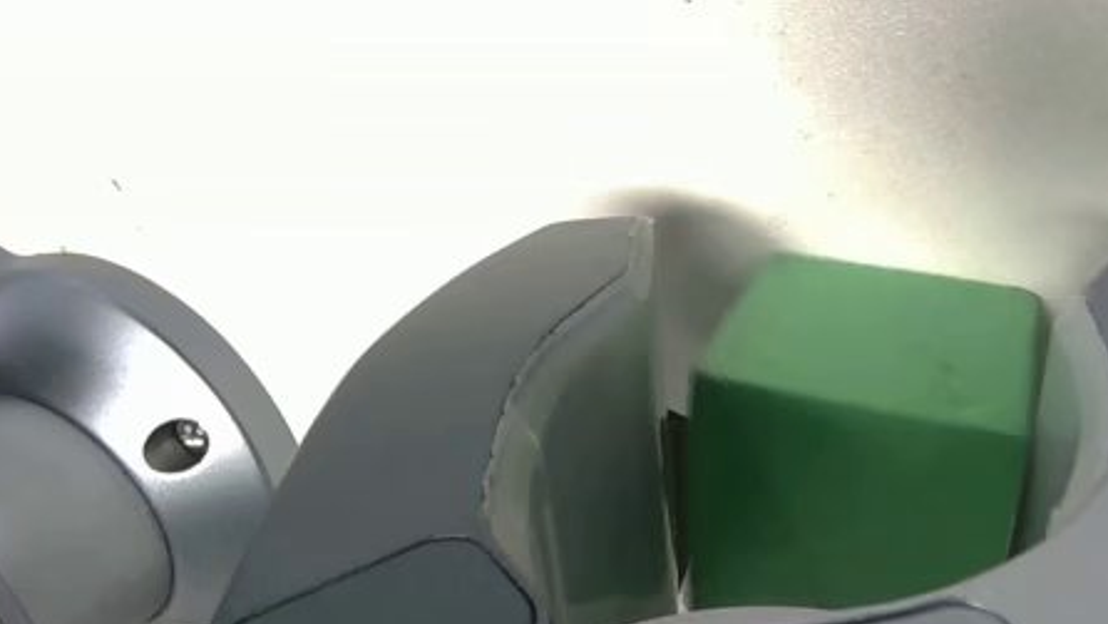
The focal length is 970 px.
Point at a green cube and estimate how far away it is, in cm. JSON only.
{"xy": [860, 391], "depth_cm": 11.4}
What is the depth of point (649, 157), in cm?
15.3
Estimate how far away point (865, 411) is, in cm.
11.2
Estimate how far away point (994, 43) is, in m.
0.127
